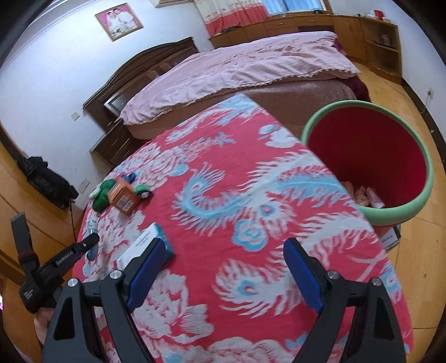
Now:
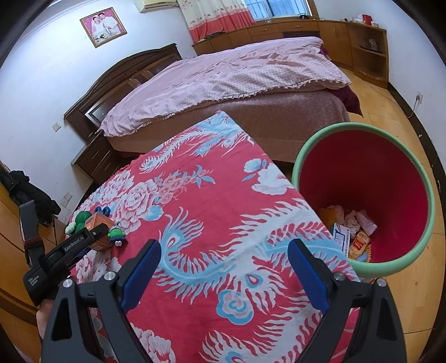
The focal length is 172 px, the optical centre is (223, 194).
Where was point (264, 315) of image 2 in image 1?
[276, 241]
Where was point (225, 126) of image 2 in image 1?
[243, 103]
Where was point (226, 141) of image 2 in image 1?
[244, 114]
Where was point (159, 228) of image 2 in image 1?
[183, 180]
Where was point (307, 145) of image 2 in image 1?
[314, 118]
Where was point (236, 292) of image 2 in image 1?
[252, 221]
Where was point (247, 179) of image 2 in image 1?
[261, 139]
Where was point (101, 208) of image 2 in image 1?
[126, 175]
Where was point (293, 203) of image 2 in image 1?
[299, 152]
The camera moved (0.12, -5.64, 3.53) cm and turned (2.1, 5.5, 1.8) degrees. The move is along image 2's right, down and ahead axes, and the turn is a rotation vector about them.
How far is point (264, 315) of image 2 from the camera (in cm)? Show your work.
Match in image 1: (276, 241)
Lens distortion: too large to triangulate
Depth ≈ 11.6 cm
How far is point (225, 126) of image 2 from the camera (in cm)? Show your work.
Match in image 1: (243, 103)
Lens distortion: too large to triangulate
Depth ≈ 30.9 cm
